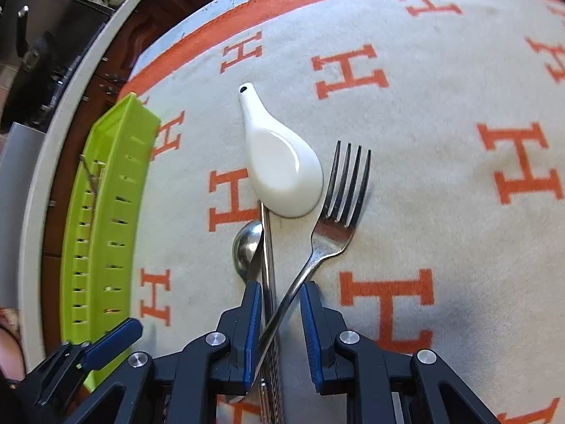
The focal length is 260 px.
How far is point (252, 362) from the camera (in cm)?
7.3
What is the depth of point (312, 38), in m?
0.161
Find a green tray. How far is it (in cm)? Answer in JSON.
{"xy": [101, 224], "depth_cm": 18.3}
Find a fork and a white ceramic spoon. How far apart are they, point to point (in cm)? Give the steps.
Fork: at (330, 236), depth ~ 12.8 cm
White ceramic spoon: at (284, 168), depth ~ 13.3 cm
Offset in the image plane ~ 4.3 cm
Depth offset = 13.3 - 12.8 = 0.5 cm
Straight-line distance = sqrt(offset in the image plane**2 + depth offset**2) = sqrt(4.3**2 + 0.5**2) = 4.3 cm
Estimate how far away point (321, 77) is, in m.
0.150
